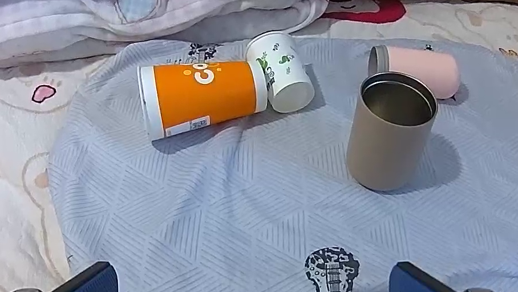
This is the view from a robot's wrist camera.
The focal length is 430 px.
<question>If the grey metal cup at (393, 103) got shoved away from the orange cup at (181, 96), would it move to the right from the camera's view?
[A] yes [B] no</question>
<answer>A</answer>
<question>Turned a quarter turn counterclockwise, would the grey metal cup at (393, 103) sit above the orange cup at (181, 96) in the picture?
[A] no [B] yes</question>
<answer>B</answer>
